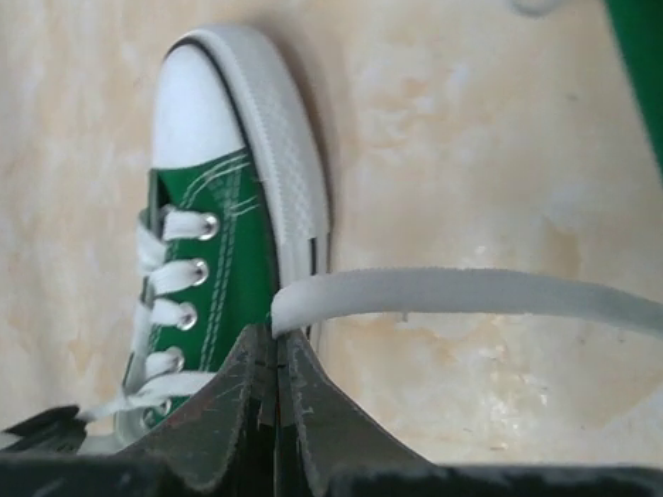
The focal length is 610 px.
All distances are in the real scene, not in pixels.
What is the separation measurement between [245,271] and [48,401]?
0.341m

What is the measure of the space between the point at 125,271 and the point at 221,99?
0.180 metres

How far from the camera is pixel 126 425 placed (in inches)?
9.02

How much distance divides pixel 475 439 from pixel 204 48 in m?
0.172

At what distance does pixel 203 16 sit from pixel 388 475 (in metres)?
0.291

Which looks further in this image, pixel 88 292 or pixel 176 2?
pixel 88 292

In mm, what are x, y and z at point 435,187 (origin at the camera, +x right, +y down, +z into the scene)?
(35, -21, 213)

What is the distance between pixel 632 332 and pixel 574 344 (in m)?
0.017

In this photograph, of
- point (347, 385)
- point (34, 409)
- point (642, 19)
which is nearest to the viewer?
point (642, 19)

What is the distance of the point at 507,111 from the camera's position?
0.192 m

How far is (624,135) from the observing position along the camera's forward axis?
0.171m

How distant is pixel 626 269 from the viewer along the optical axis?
0.173 metres

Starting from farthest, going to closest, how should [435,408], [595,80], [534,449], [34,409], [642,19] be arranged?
1. [34,409]
2. [435,408]
3. [534,449]
4. [595,80]
5. [642,19]

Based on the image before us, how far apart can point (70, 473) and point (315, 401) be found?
0.213 feet

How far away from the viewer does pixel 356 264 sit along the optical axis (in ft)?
0.788

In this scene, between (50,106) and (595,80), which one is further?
(50,106)

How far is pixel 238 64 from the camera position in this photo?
0.732ft

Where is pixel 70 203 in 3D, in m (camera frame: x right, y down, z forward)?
(-0.180, -0.031, 0.410)

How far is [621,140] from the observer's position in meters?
0.171

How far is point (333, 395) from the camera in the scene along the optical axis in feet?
0.325

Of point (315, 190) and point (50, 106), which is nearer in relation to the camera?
point (315, 190)

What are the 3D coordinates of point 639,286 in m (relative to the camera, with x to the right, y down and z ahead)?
(0.084, 0.010, 0.172)

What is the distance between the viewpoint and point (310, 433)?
0.269ft
